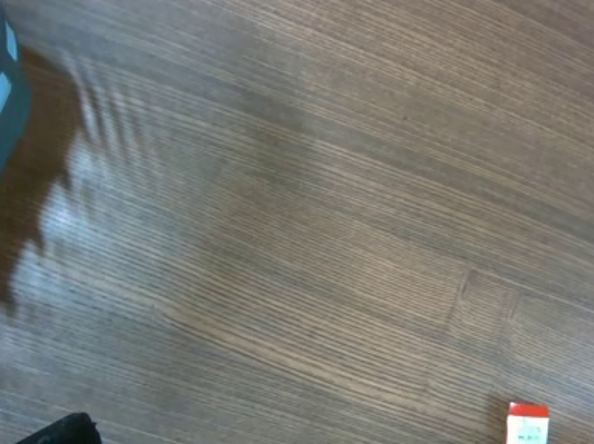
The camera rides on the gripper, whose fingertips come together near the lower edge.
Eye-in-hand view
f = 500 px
Prompt: how far do the fingers have to go forward to get to the red stick packet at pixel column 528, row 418
Response: 16.5 centimeters

Prompt: how much left or right till im lined up with the red stick packet
Response: 11.0 centimeters to the right

